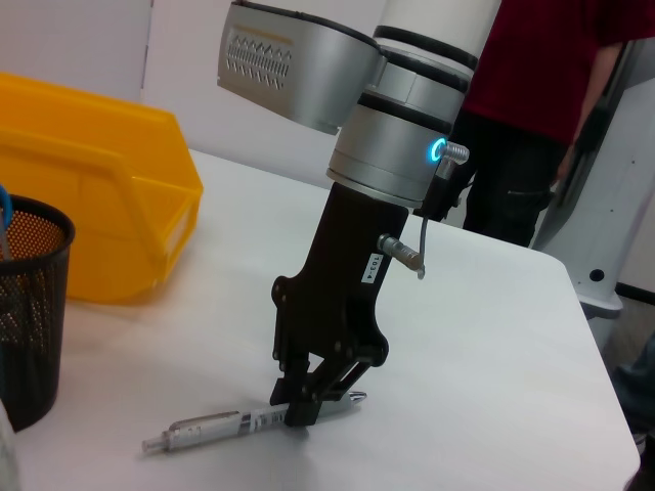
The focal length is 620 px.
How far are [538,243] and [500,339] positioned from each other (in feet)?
5.464

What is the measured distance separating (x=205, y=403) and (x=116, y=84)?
60.4 centimetres

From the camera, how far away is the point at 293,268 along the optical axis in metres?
0.589

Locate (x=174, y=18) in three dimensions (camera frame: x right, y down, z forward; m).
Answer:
(-0.192, -0.302, 0.825)

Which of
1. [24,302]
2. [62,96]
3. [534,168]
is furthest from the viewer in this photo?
[534,168]

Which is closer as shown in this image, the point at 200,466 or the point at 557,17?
the point at 200,466

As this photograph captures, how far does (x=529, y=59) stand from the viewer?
1.301m

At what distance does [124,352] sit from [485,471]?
0.244m

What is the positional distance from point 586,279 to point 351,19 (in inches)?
61.89

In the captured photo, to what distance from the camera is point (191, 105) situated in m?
0.864

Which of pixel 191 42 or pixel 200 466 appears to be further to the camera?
pixel 191 42

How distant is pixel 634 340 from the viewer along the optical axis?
2366 mm

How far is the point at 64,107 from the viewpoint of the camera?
1.680 feet

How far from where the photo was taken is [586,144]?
1.975 m

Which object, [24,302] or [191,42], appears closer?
[24,302]

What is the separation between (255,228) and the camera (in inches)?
25.74

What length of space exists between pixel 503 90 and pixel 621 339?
141.9 centimetres

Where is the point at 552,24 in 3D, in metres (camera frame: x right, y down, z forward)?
(0.466, -0.453, 1.269)

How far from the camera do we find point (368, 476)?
0.363 meters

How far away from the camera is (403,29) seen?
295mm

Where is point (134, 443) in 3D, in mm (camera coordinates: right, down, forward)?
(-102, 107, 344)

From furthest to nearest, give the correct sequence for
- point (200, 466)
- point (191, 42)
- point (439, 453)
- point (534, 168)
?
point (534, 168)
point (191, 42)
point (439, 453)
point (200, 466)

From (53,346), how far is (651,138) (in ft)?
6.446
